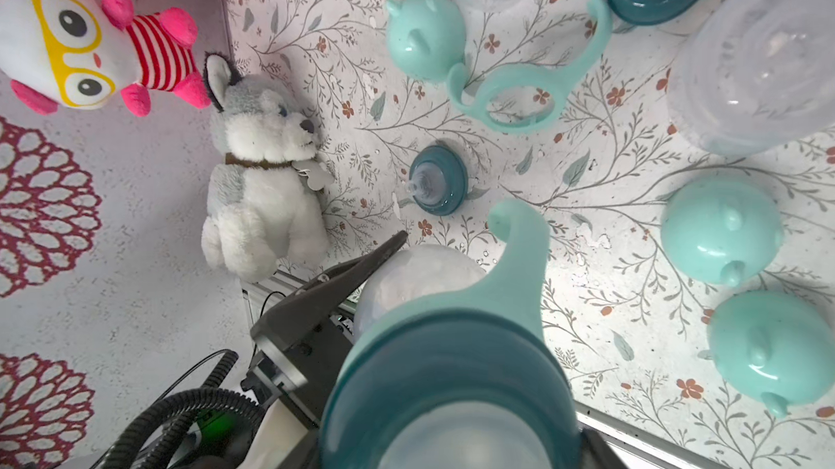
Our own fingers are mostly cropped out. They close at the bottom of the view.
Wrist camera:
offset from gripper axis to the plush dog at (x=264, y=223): 23.1 cm to the left / 6.9 cm down
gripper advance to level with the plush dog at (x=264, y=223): 33.0 cm
